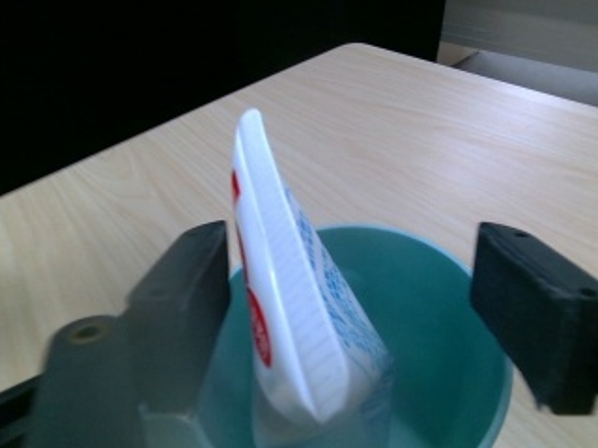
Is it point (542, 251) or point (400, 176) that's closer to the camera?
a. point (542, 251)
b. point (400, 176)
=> a. point (542, 251)
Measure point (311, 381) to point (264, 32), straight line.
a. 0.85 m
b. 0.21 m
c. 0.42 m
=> a. 0.85 m
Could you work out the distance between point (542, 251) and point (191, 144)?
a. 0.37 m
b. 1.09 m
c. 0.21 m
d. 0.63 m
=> a. 0.37 m
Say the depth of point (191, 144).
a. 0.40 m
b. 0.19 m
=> a. 0.40 m
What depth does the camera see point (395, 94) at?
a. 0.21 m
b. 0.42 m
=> b. 0.42 m
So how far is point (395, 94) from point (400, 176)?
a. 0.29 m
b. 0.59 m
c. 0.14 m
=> c. 0.14 m
